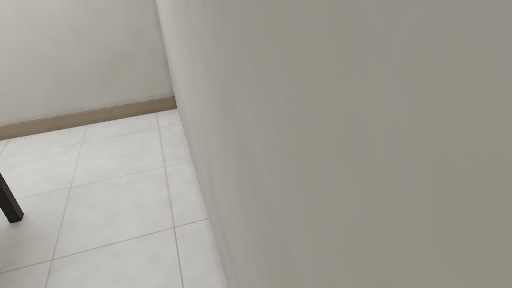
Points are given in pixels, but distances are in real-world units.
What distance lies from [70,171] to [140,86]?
37.87 inches

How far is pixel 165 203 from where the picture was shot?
1.969 meters

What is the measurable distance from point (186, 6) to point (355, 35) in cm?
72.5

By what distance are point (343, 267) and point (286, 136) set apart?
117mm

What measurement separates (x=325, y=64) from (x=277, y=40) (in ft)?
0.265

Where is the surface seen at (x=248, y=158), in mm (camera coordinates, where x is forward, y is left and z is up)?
(475, 11, -21)

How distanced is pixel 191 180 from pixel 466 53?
2111 mm

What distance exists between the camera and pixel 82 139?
2689 millimetres

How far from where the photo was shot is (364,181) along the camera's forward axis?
0.186m

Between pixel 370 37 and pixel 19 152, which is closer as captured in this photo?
pixel 370 37

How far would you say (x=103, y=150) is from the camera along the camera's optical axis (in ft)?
8.283

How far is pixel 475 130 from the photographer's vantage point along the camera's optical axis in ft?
0.365

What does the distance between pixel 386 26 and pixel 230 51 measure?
32.1 cm

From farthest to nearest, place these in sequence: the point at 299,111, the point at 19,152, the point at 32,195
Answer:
the point at 19,152 > the point at 32,195 > the point at 299,111

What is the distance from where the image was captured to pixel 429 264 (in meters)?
0.148

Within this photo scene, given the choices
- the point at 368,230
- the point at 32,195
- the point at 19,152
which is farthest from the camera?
the point at 19,152

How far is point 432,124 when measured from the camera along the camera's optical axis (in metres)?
0.129

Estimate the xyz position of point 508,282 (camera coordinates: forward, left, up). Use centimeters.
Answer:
(11.1, -8.5, -4.6)

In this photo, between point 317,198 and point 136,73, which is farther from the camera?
point 136,73

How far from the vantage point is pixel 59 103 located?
9.105ft

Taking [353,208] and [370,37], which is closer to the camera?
[370,37]

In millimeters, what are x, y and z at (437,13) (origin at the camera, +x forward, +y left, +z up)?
(116, -63, 46)

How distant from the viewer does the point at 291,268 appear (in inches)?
14.74
